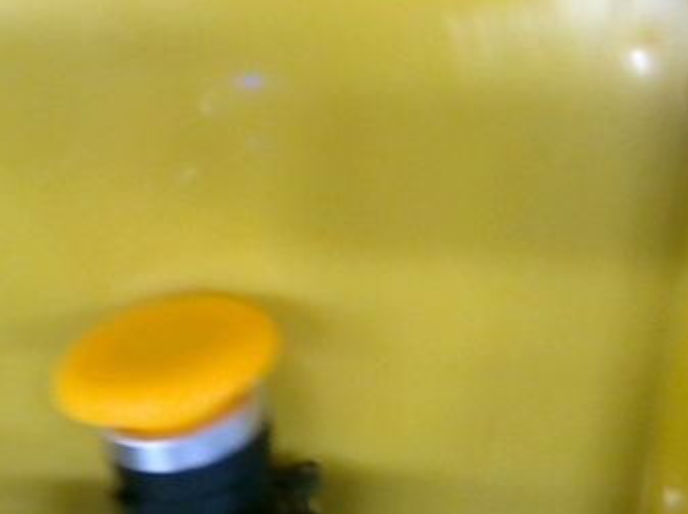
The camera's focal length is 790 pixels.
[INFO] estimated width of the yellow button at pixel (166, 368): 4 cm
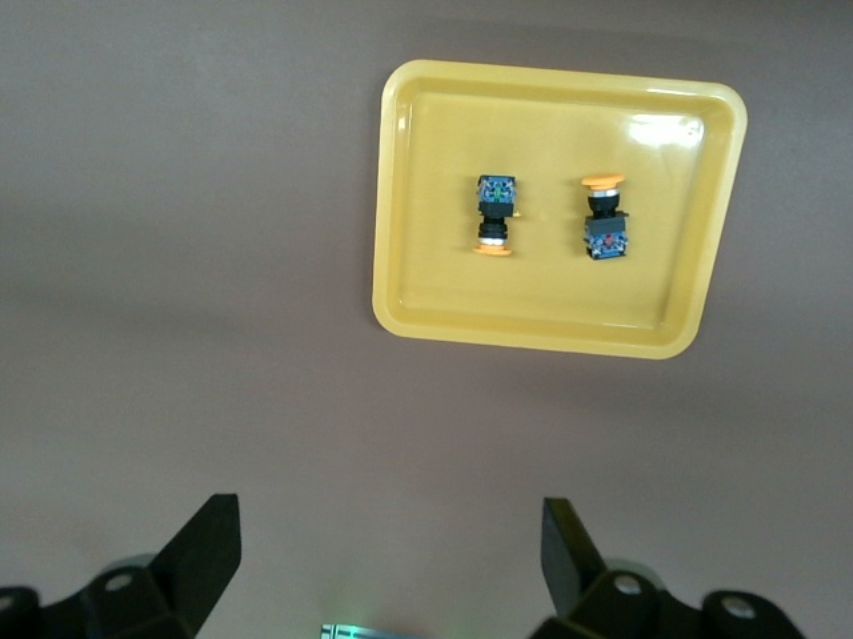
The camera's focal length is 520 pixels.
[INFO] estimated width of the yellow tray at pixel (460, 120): 33 cm
